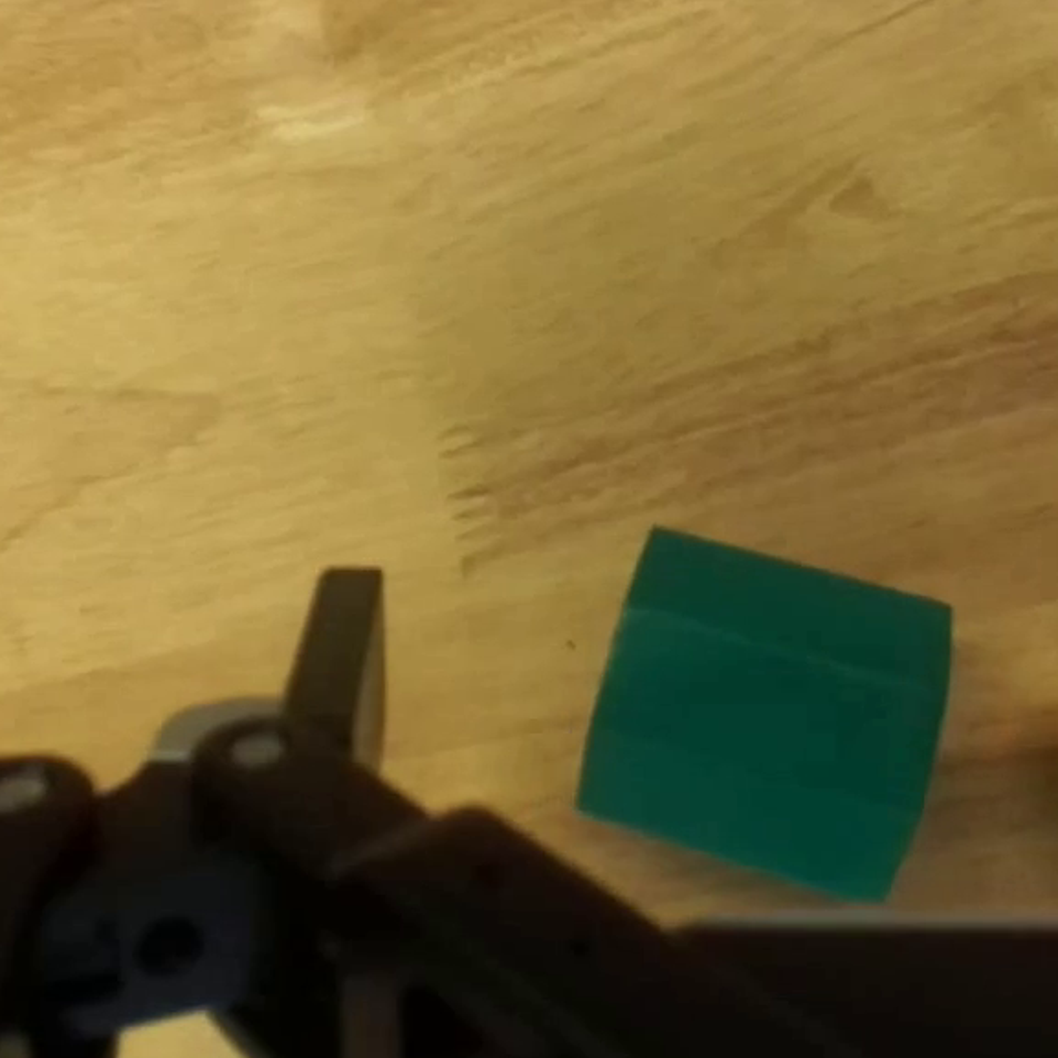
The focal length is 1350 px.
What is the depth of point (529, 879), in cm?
9.1
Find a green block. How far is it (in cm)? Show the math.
Position in the image: (772, 695)
Endpoints: (605, 671), (934, 761)
Size in pixels = √((934 − 605)² + (761 − 671)²) = 341 px
Actual size ≈ 3.8 cm
Depth = focal length × actual size ÷ size in pixels = 1350 × 3.8 ÷ 341 = 15.0 cm
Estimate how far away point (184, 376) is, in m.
0.215
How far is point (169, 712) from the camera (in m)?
0.205
